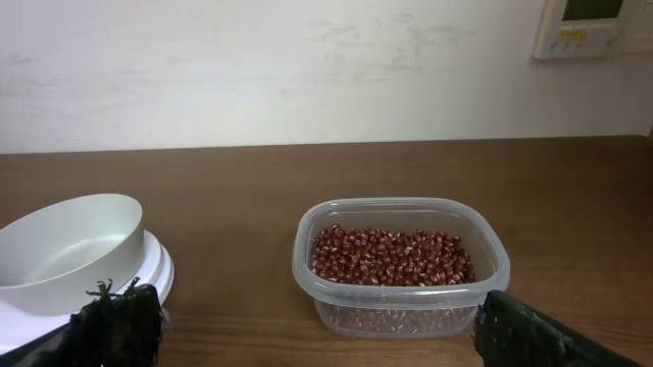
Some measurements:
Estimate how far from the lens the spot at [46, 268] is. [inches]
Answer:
12
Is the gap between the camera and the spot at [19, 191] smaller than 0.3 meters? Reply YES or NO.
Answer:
NO
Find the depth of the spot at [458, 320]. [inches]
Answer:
10
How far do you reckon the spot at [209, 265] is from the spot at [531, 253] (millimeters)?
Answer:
344
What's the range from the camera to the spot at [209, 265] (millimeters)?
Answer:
356
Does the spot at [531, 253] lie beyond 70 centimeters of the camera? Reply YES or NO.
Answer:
NO
